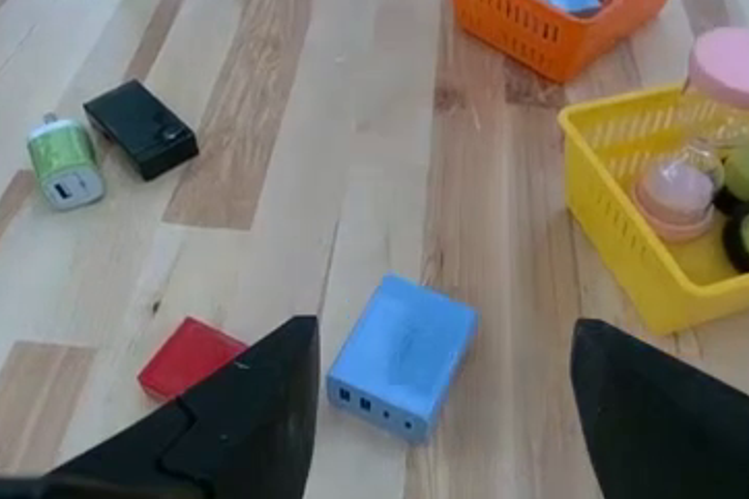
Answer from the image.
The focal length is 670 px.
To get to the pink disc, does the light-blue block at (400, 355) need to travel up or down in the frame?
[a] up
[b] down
a
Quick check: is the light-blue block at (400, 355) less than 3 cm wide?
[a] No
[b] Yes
a
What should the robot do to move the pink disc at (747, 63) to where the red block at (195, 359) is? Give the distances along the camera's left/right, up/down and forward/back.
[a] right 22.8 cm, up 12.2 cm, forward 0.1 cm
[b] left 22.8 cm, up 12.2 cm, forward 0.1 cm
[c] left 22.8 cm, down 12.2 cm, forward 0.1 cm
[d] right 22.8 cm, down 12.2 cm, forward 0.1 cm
c
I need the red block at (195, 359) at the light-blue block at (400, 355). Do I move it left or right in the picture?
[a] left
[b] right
b
